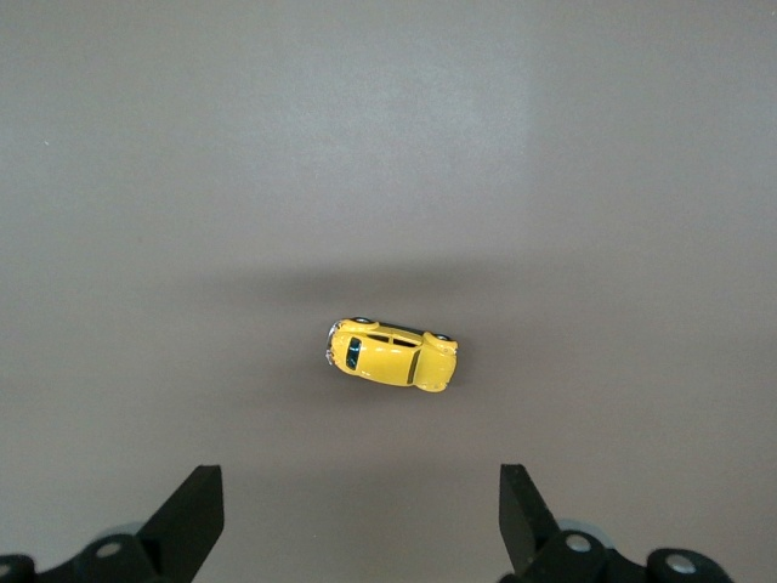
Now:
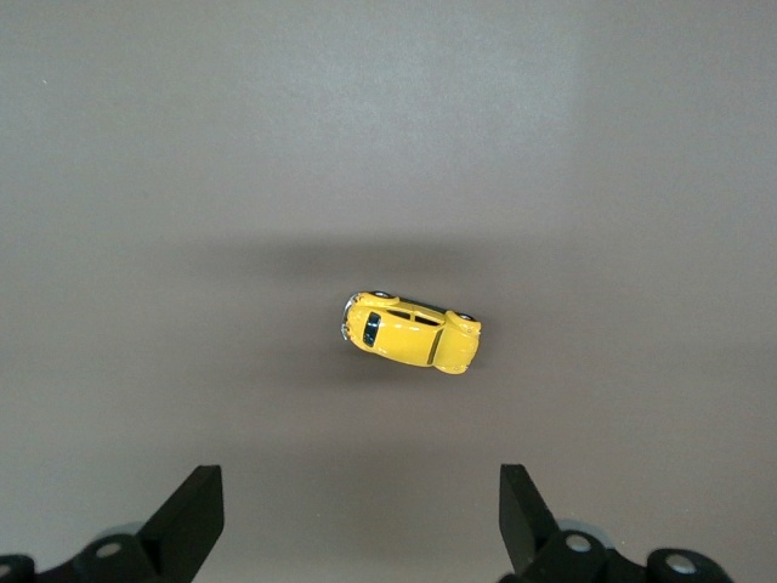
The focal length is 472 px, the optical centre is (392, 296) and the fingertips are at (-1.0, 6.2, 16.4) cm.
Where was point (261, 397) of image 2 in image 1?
[254, 423]
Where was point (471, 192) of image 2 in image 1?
[440, 220]
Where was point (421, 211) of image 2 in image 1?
[395, 241]
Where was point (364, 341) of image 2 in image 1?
[347, 365]
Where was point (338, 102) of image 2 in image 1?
[312, 147]
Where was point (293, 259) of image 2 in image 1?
[279, 291]
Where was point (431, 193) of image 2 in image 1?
[403, 224]
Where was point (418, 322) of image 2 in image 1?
[397, 345]
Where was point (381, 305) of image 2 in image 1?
[362, 330]
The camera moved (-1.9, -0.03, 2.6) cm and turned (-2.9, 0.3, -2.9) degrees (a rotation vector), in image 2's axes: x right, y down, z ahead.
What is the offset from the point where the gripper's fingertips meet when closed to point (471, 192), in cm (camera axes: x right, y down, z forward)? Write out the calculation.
Match in image 1: (440, 220)
Lens distortion: small
Without the rotation = (440, 220) rotated by (2.9, -0.3, 2.9) degrees = (442, 198)
Parallax in x = 442 - 471 = -29 px
Pixels from centre = 442 - 392 = 50 px
Depth = (focal length * move right - pixels from centre * move ahead) / parallax = (472 * (-1.9) - 50 * 2.6) / (-29) = (-896.8 - 130) / (-29) = -1026.8 / (-29) = 35.4 cm
Right of the camera = (x - centre x) * depth / focal length = (471 - 392) * 35.4 / 472 = 5.9 cm
Down from the camera = (y - centre y) * depth / focal length = (192 - 296) * 35.4 / 472 = -7.8 cm
Offset = (right, down, depth) - fingertips = (5.9, -7.8, 35.4) - (-1.0, 6.2, 16.4) = (6.9, -14.0, 19.0) cm
Would closing now pinch that exact spot? no
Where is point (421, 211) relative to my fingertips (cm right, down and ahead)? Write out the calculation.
Match in image 1: (395, 241)
Lens distortion: small
Without the rotation = (395, 241) rotated by (2.9, -0.3, 2.9) degrees = (396, 217)
Parallax in x = 396 - 421 = -25 px
Pixels from centre = 396 - 392 = 4 px
Depth = (focal length * move right - pixels from centre * move ahead) / parallax = (472 * (-1.9) - 4 * 2.6) / (-25) = (-896.8 - 10.4) / (-25) = -907.2 / (-25) = 36.3 cm
Right of the camera = (x - centre x) * depth / focal length = (421 - 392) * 36.3 / 472 = 2.2 cm
Down from the camera = (y - centre y) * depth / focal length = (211 - 296) * 36.3 / 472 = -6.5 cm
Offset = (right, down, depth) - fingertips = (2.2, -6.5, 36.3) - (-1.0, 6.2, 16.4) = (3.2, -12.7, 19.9) cm
Would closing now pinch that exact spot? no
